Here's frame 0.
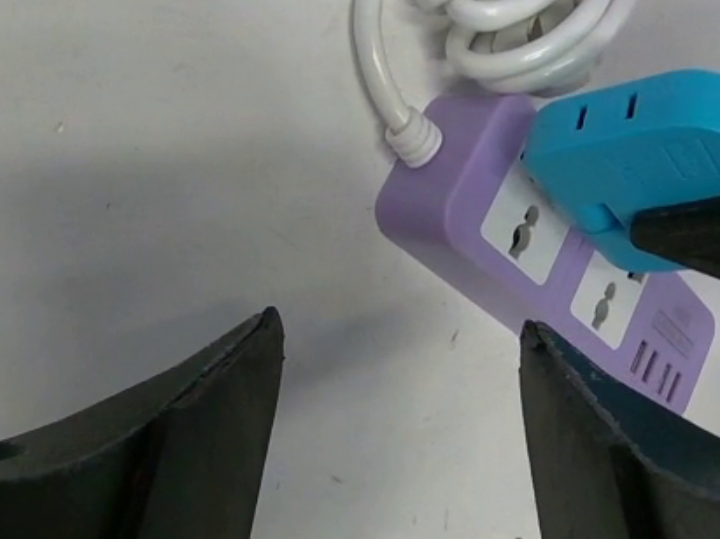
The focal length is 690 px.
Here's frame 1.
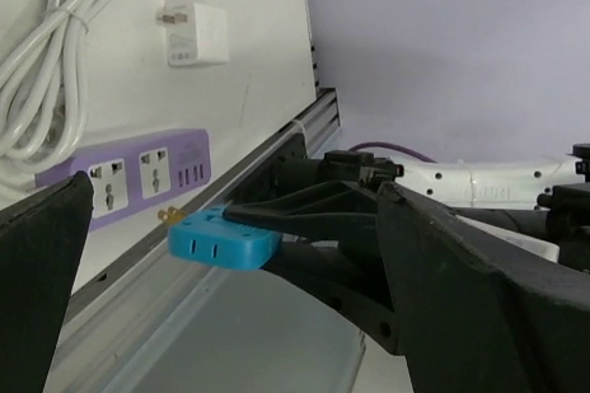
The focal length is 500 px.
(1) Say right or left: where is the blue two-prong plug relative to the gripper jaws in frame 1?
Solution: left
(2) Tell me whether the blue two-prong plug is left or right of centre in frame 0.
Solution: right
